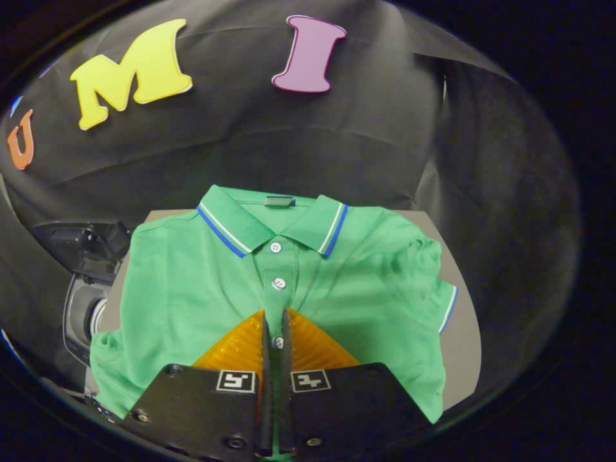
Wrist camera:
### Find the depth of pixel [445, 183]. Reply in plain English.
47.4 centimetres from the camera.

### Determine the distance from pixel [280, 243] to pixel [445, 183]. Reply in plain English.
They're about 54.0 centimetres apart.

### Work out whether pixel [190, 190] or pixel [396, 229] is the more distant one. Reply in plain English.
Looks like pixel [190, 190].

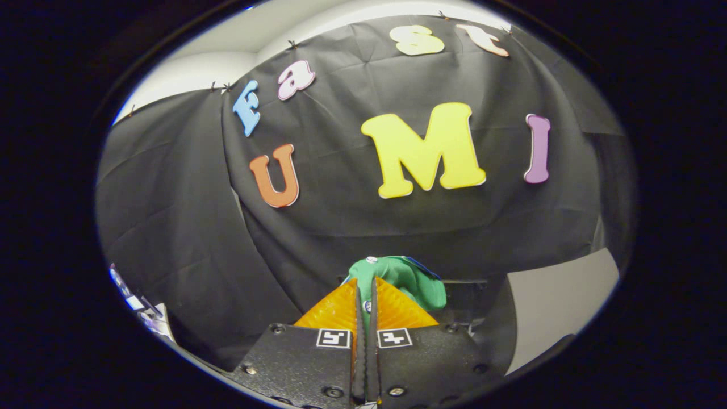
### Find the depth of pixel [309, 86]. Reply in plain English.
54.0 centimetres from the camera.

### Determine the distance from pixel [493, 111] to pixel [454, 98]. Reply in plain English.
They're about 14.0 centimetres apart.

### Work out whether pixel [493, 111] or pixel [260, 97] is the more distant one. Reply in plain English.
Looks like pixel [260, 97].

